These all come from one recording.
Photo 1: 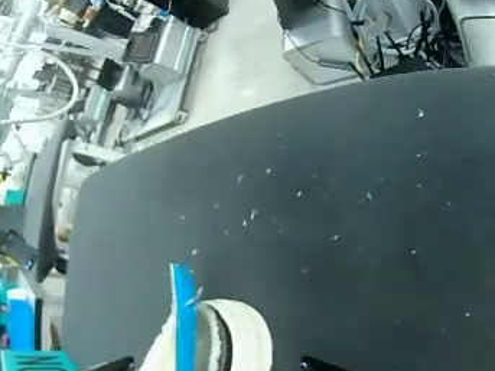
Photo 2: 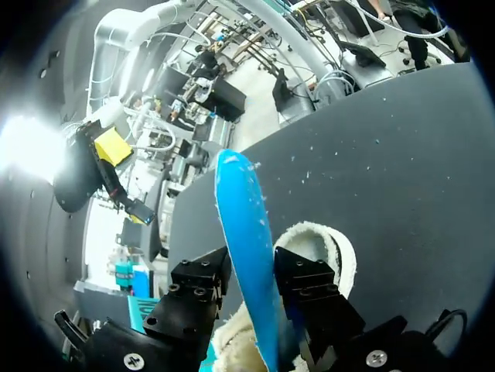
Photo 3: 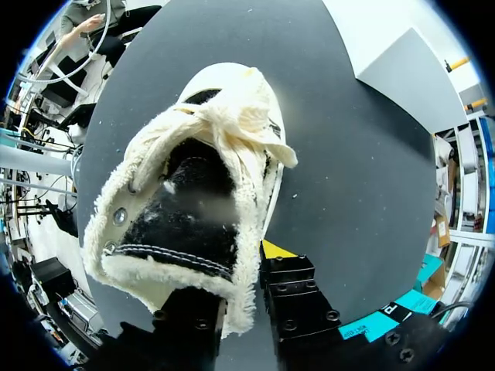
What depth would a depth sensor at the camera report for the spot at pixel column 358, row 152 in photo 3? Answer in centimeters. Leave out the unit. 16.2
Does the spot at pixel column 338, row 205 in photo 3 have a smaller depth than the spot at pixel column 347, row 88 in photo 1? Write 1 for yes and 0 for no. 1
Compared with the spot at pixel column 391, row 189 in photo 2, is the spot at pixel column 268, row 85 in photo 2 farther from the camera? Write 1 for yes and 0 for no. 1
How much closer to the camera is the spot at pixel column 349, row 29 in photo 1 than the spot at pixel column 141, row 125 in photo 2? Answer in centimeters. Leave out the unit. 50.7
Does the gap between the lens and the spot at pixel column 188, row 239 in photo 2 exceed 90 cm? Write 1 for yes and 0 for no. 0
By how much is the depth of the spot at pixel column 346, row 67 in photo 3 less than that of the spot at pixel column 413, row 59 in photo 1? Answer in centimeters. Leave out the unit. 63.5
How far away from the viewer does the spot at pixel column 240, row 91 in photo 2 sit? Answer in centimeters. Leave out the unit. 206.6
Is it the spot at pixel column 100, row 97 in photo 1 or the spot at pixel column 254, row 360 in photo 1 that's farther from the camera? spot at pixel column 100, row 97 in photo 1
